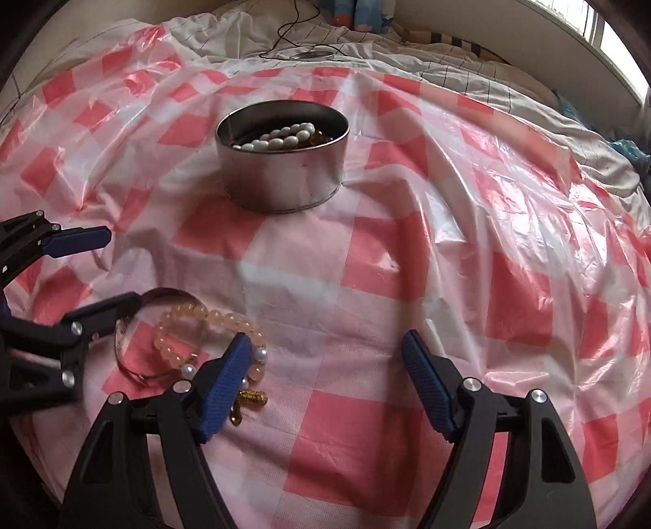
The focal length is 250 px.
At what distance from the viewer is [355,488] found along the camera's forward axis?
2.94 inches

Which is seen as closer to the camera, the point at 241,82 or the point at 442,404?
the point at 442,404

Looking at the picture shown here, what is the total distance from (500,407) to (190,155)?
0.897 ft

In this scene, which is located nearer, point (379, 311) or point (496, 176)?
point (379, 311)

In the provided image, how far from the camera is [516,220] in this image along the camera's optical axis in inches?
6.10

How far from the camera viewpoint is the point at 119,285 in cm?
12.6

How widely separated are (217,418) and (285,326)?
6.2 cm

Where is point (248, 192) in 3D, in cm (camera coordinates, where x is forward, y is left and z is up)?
(15.5, 5.2, 5.4)

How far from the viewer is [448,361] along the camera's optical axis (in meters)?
0.09

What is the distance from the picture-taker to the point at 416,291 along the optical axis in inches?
4.66

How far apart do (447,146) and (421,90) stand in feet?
0.55

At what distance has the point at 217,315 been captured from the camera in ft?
0.41

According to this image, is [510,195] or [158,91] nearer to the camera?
[510,195]

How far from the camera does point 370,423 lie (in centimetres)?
9.3

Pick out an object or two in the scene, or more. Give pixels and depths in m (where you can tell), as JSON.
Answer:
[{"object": "white bead bracelet", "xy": [281, 136]}, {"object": "round metal tin", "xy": [282, 156], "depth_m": 0.130}, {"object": "pale pink bead bracelet", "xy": [203, 325]}, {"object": "gold charm", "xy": [248, 400], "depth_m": 0.102}, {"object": "checked plastic sheet", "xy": [447, 252], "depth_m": 0.139}, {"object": "thin metal bangle", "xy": [134, 366]}]

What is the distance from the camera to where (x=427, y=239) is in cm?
12.5

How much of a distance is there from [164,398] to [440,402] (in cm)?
9.2

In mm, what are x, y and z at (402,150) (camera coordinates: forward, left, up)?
(203, -69, 112)
